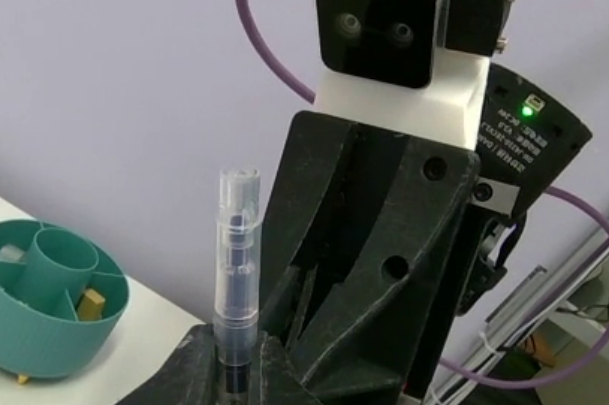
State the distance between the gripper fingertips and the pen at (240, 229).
About 4.4 cm.
